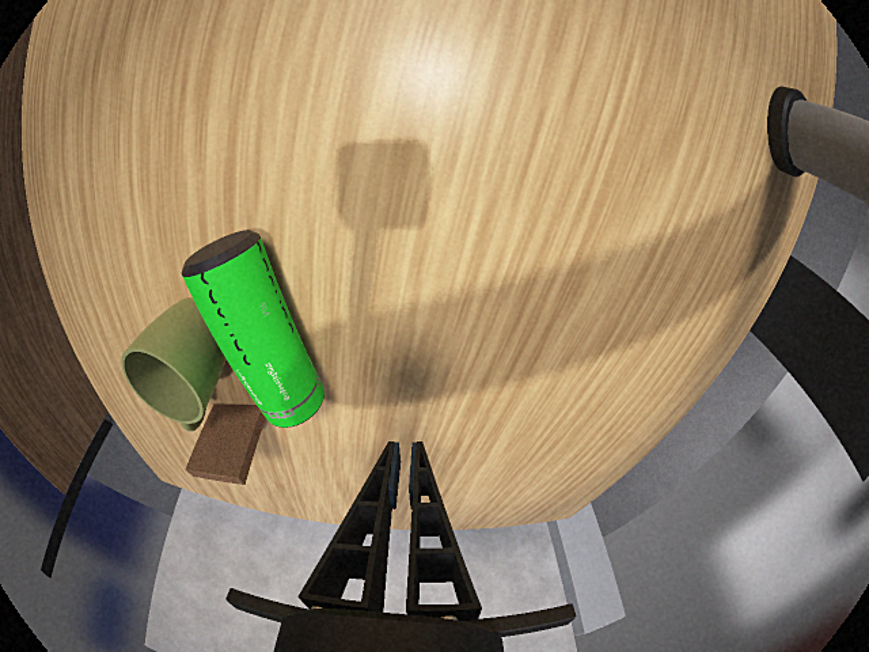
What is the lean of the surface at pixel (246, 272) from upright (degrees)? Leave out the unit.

31

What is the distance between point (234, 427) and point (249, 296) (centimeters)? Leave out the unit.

16.6

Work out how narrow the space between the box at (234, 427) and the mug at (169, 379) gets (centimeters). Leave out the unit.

1.9

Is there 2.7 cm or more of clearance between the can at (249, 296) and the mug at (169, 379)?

no

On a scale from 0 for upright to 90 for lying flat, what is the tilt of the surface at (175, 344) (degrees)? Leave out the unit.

2

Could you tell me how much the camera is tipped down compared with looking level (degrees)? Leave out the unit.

54

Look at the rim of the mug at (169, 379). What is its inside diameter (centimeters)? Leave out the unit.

6.7

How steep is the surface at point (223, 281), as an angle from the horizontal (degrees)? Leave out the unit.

28

